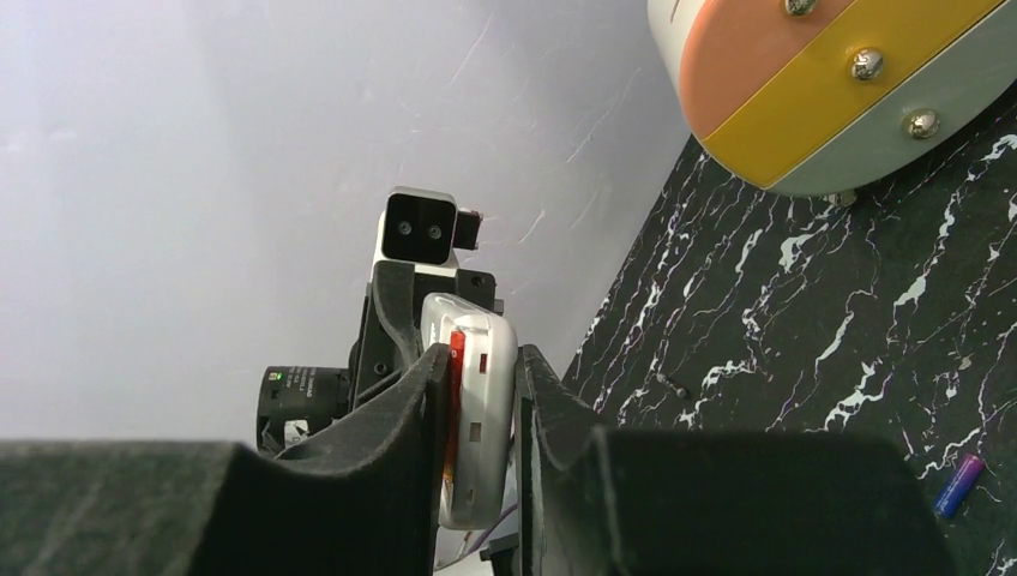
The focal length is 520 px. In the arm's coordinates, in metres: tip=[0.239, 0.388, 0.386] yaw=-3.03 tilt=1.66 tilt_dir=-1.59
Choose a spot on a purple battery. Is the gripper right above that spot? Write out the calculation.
Purple battery: pixel (969, 468)
Going straight down, the gripper lands at: (481, 354)
Gap right in the picture ≈ 0.007 m
Gap up in the picture ≈ 0.069 m (as if seen from straight overhead; perspective puts the point's pixel below the landing spot)
Picture right, in the arm's axes = (cos(yaw), sin(yaw)) = (cos(-3.03), sin(-3.03)) = (-0.994, -0.111)
Picture up, in the arm's axes = (-sin(yaw), cos(yaw)) = (0.111, -0.994)
Move = gap right × picture right + gap up × picture up = 0.007 × (-0.994, -0.111) + 0.069 × (0.111, -0.994) = (0.001, -0.069) m
Target = tip + move = (0.239, 0.388) + (0.001, -0.069) = (0.240, 0.319) m
Length of the move = √(0.001² + (-0.069)²) = 0.069 m
Lined up (within 0.02 m)? 0.069 ≥ 0.02, so no
